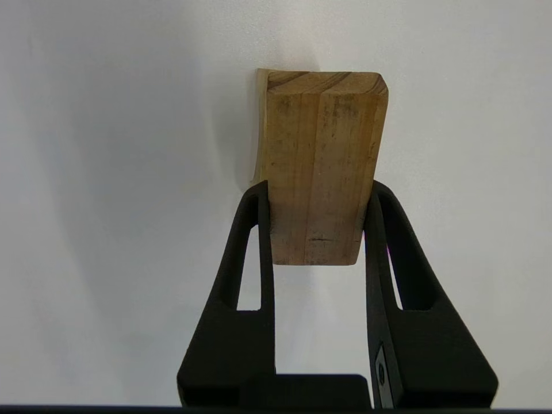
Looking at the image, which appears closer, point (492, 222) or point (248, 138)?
point (248, 138)

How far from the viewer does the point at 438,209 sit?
21.9cm

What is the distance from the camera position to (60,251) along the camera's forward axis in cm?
17.8

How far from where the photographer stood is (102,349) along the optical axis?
20.1cm

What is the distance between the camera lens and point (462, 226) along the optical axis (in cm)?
22.7

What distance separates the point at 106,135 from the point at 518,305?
28.6 cm

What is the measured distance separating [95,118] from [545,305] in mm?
315

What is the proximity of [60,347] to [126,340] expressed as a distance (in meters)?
0.033

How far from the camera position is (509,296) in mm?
257

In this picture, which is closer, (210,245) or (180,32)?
(180,32)

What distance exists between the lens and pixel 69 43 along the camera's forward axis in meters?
0.151

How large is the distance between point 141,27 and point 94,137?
0.051 meters

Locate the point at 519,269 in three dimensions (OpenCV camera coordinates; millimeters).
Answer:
(166, 43, 250)

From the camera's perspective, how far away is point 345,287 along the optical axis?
0.223 m

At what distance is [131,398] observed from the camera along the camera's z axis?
0.706ft

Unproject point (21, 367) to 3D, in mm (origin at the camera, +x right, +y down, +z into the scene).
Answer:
(-134, 84, 193)

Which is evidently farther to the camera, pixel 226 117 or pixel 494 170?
pixel 494 170

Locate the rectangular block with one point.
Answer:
(322, 167)
